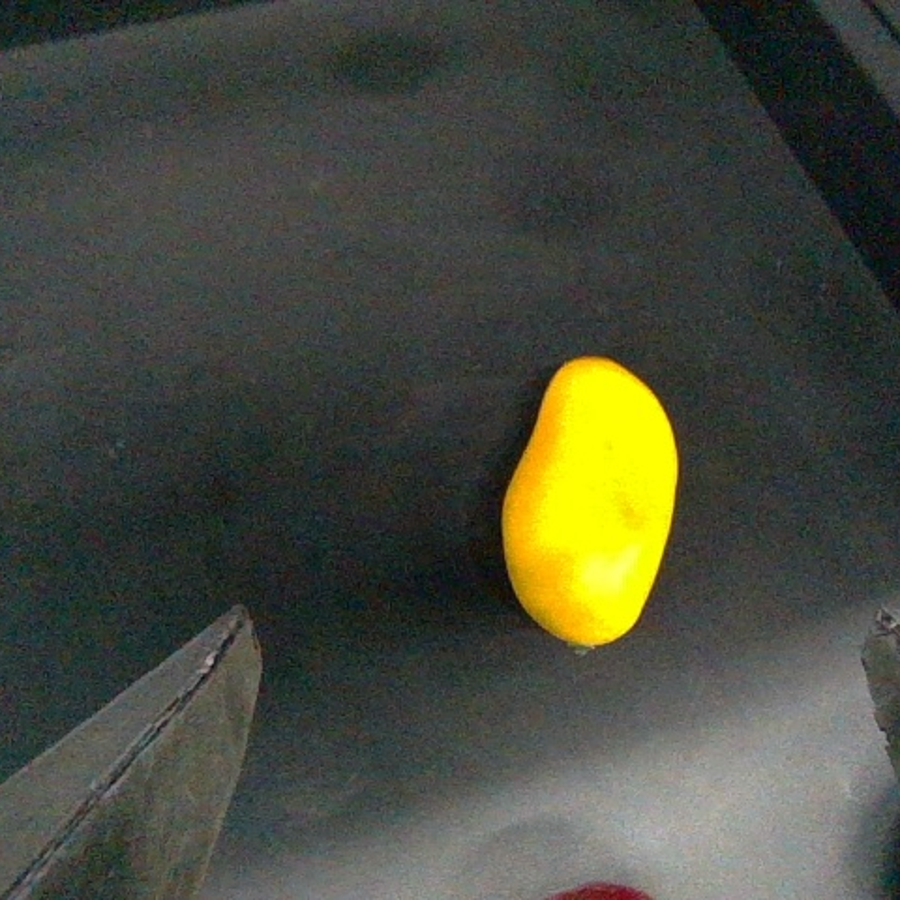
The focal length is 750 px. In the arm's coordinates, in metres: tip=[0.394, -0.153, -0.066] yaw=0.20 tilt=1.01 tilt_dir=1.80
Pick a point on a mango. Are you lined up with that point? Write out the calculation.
Mango: at (589, 497)
Where the gripper would land if lowered straight down: (519, 771)
Gap right in the image ≈ 0.025 m
Gap up in the image ≈ 0.087 m
Image right, in the arm's axes = (cos(yaw), sin(yaw)) = (cos(0.20), sin(0.20)) = (0.980, 0.199)
Image up, in the arm's axes = (-sin(yaw), cos(yaw)) = (-0.199, 0.980)
Move = gap right * image right + gap up * image up = 0.025 * (0.980, 0.199) + 0.087 * (-0.199, 0.980) = (0.007, 0.090) m
Target = tip + move = (0.394, -0.153) + (0.007, 0.090) = (0.401, -0.063) m
Length of the move = sqrt(0.007^2 + 0.090^2) = 0.090 m
Lined up (within 0.02 m)? 0.090 >= 0.02, so no
